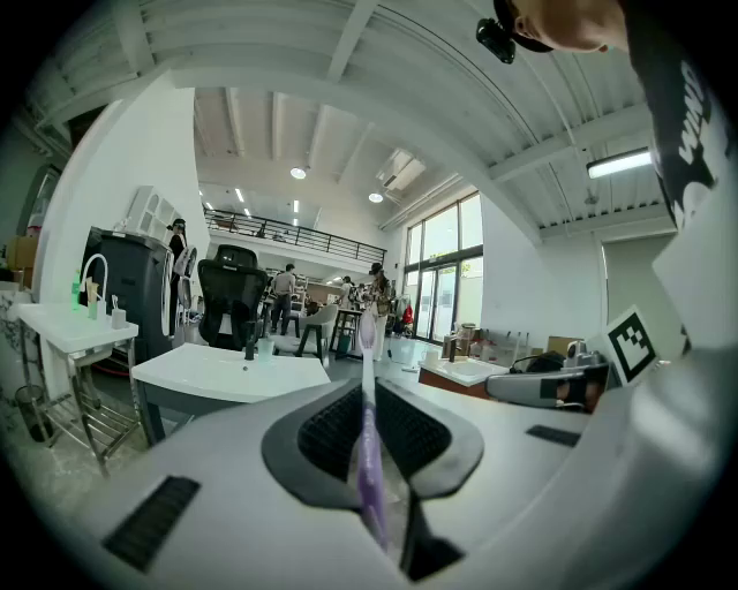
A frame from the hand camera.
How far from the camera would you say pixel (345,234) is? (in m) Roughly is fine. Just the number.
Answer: 6.8
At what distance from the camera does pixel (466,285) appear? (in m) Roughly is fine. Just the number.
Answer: 4.2
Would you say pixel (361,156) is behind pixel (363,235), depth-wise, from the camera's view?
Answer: No
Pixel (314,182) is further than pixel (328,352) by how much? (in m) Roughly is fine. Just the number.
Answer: 3.2
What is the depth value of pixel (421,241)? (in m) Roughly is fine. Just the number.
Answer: 6.0
